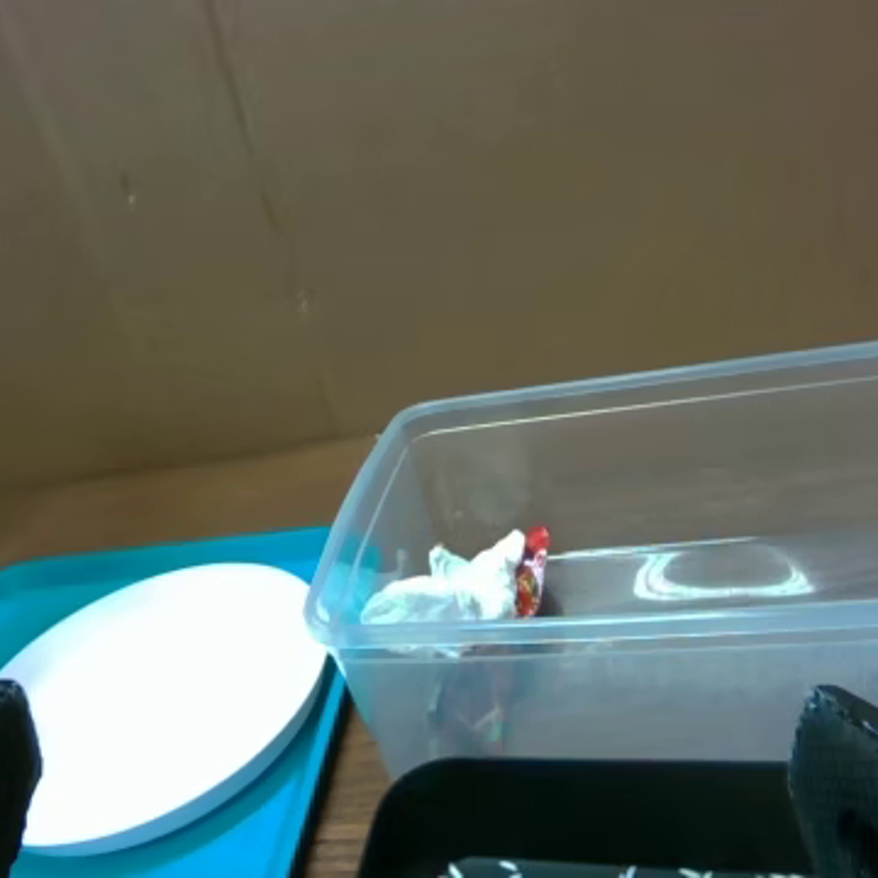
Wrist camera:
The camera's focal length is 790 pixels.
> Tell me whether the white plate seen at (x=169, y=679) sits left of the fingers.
yes
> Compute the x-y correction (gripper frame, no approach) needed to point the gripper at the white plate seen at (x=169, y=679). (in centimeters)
left 12.7 centimeters; down 21.5 centimeters
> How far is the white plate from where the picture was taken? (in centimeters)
41.2 centimeters
